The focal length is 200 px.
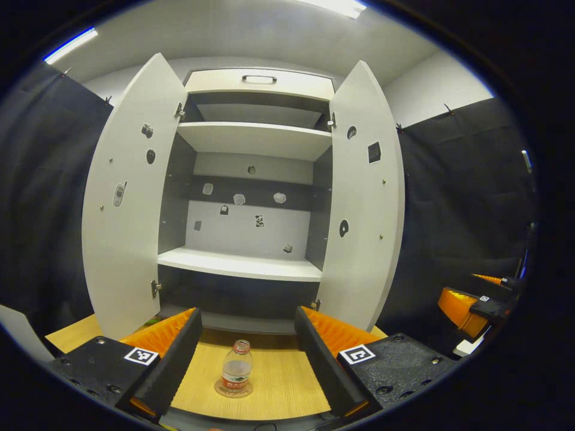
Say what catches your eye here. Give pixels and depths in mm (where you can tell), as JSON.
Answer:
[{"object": "open cabinet", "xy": [249, 134], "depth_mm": 530}, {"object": "bottle", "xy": [237, 378]}]

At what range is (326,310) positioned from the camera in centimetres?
38.7

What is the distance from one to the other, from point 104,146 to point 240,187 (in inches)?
21.40

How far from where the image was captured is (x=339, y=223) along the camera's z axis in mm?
422

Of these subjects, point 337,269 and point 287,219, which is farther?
point 287,219

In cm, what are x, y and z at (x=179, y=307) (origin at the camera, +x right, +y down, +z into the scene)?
(-30.2, 31.4, 43.4)

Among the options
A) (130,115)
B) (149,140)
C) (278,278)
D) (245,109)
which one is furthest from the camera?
(245,109)

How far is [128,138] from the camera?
0.772 ft

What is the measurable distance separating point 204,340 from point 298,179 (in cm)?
74.1

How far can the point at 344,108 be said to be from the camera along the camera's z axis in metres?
0.39

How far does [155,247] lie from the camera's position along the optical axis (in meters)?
0.39

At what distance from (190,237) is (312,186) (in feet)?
1.76

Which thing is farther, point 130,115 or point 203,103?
point 203,103

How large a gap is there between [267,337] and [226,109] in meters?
0.94

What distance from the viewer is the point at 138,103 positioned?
228mm

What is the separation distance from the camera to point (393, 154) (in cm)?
23.9

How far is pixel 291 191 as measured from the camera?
0.75 metres

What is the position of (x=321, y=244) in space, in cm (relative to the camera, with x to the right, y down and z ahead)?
(10.5, 9.9, 57.1)
